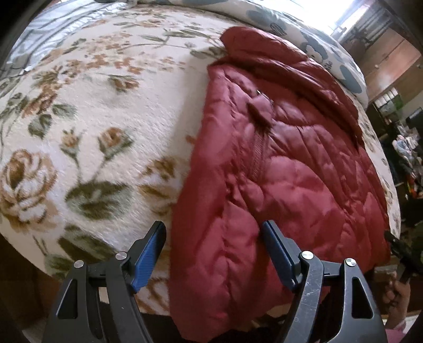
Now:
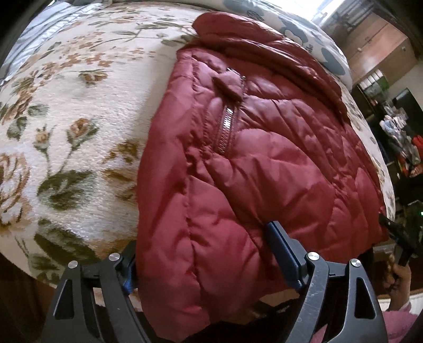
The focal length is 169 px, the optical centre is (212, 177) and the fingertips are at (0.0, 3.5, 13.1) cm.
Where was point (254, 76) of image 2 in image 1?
[281, 100]
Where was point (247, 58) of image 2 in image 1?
[274, 80]
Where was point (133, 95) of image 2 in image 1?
[166, 110]
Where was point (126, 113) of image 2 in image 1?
[160, 128]
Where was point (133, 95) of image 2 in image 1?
[166, 109]
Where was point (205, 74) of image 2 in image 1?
[240, 99]
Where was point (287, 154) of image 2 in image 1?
[308, 182]
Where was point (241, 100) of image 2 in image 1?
[270, 127]
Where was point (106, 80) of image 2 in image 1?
[137, 88]
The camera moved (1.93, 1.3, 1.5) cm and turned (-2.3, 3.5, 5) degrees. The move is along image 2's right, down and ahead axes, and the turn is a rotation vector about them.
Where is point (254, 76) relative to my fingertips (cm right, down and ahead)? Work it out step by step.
In image 1: (281, 100)
Lens distortion: too large to triangulate
Depth by eye ≈ 20.3 cm
Right of the camera ≈ 5.9 cm
Down from the camera ≈ -14.4 cm
From the fingertips = (right, down, depth) − fingertips = (5.9, -14.4, 20.3) − (0.0, 3.5, 13.1) = (5.9, -17.9, 7.2) cm
If I closed now, would that point be between the fingertips? no
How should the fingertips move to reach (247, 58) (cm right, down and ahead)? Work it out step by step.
In image 1: (274, 80)
Lens distortion: too large to triangulate
Depth by eye ≈ 22.7 cm
Right of the camera ≈ 5.9 cm
Down from the camera ≈ -20.1 cm
From the fingertips = (right, down, depth) − fingertips = (5.9, -20.1, 22.7) − (0.0, 3.5, 13.1) = (5.9, -23.6, 9.6) cm
If I closed now, would that point be between the fingertips? no
